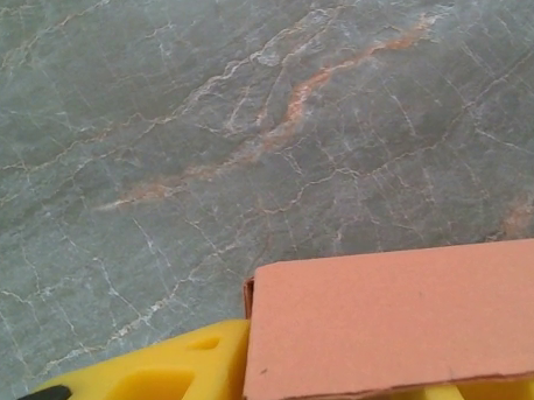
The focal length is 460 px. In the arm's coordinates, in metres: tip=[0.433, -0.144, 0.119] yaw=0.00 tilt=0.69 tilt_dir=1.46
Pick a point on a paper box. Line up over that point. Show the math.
Paper box: pixel (352, 330)
Spot straight below the gripper: (320, 341)
Error right in the picture ≈ 0.003 m
Error up in the picture ≈ 0.004 m
Picture right, in the arm's axes = (cos(yaw), sin(yaw)) = (cos(0.00), sin(0.00)) = (1.000, 0.000)
Picture up, in the arm's axes = (-sin(yaw), cos(yaw)) = (0.000, 1.000)
Move = error right × picture right + error up × picture up = 0.003 × (1.000, 0.000) + 0.004 × (0.000, 1.000) = (0.003, 0.004) m
Target = tip + move = (0.433, -0.144) + (0.003, 0.004) = (0.436, -0.140) m
Distance to move = √(0.003² + 0.004²) = 0.005 m
Lined up before moving (within 0.02 m)? 0.005 < 0.02, so yes
